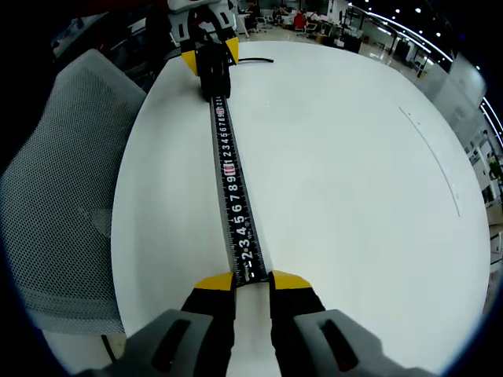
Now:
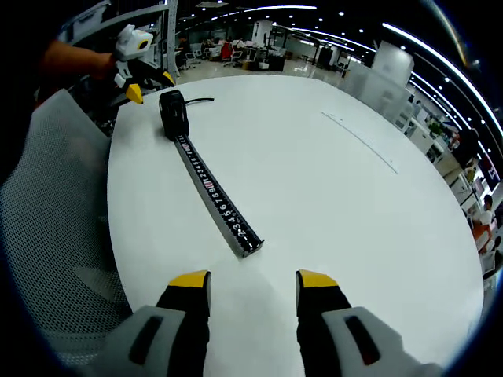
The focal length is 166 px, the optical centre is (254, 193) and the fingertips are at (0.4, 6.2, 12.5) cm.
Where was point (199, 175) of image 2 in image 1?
[221, 153]
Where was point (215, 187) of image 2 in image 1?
[237, 174]
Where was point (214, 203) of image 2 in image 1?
[224, 190]
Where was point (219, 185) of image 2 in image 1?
[241, 173]
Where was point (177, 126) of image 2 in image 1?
[215, 84]
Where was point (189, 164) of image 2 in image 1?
[215, 135]
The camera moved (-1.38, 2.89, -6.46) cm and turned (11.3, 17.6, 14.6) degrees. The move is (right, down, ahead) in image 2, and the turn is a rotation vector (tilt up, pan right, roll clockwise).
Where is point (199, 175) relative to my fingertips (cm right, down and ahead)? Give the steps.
Same point in image 1: (221, 153)
Lens distortion: small
Without the rotation = (221, 153) rotated by (-11.3, -17.6, -14.6) degrees = (158, 201)
Parallax in x = 158 - 199 = -41 px
Pixels from centre = 158 - 254 = -96 px
Depth = (focal length · move right - pixels from centre · move ahead) / parallax = (166 · (-1.38) - (-96) · (-6.46)) / (-41) = (-229.08 - 620.16) / (-41) = -849.24 / (-41) = 20.7 cm
Right of the camera ≈ -7.2 cm
Down from the camera ≈ -2.4 cm
Offset = (right, down, depth) - fingertips = (-7.2, -2.4, 20.7) - (0.4, 6.2, 12.5) = (-7.6, -8.6, 8.2) cm
Between the fingers? no
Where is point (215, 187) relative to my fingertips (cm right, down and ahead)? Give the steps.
Same point in image 1: (237, 174)
Lens distortion: small
Without the rotation = (237, 174) rotated by (-11.3, -17.6, -14.6) degrees = (182, 219)
Parallax in x = 182 - 215 = -33 px
Pixels from centre = 182 - 254 = -72 px
Depth = (focal length · move right - pixels from centre · move ahead) / parallax = (166 · (-1.38) - (-72) · (-6.46)) / (-33) = (-229.08 - 465.12) / (-33) = -694.2 / (-33) = 21.0 cm
Right of the camera = (x - centre x) · depth / focal length = (215 - 254) · 21.0 / 166 = -4.9 cm
Down from the camera = (y - centre y) · depth / focal length = (187 - 193) · 21.0 / 166 = -0.8 cm
Offset = (right, down, depth) - fingertips = (-4.9, -0.8, 21.0) - (0.4, 6.2, 12.5) = (-5.3, -7.0, 8.5) cm
Between the fingers? no
